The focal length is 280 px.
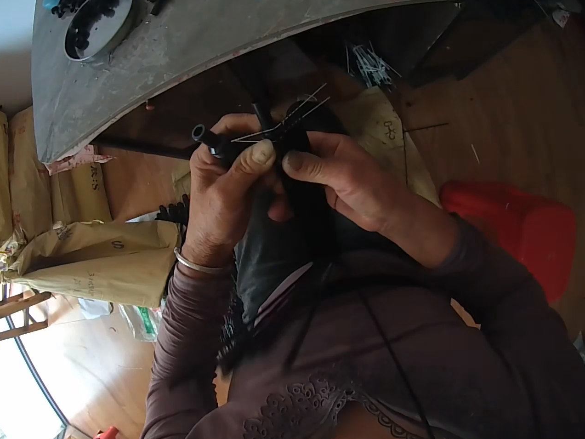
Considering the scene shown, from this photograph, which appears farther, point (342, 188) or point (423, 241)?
point (423, 241)

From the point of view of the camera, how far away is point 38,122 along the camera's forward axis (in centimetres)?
32.5

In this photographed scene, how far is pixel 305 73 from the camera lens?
1.024 m

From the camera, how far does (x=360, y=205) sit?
226mm

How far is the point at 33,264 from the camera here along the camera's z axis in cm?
73.7

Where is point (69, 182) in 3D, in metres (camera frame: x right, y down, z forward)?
(-0.970, -0.172, 0.955)

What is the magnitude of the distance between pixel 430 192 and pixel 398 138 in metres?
0.248

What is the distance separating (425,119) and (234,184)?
109.5 cm

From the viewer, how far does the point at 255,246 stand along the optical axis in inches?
18.69

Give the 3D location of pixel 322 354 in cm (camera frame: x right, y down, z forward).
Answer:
(2.8, 11.3, 21.8)

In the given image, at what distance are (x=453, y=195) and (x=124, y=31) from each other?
109.4 centimetres

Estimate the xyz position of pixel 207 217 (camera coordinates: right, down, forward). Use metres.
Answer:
(-0.070, -0.002, 0.226)

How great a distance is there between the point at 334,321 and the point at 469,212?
78.2 centimetres

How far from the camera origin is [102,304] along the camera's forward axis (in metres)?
1.296

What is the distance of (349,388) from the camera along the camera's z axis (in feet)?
0.543

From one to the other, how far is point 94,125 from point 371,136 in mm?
961

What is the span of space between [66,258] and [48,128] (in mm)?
767

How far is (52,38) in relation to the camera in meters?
0.309

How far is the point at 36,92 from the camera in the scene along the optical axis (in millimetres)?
320
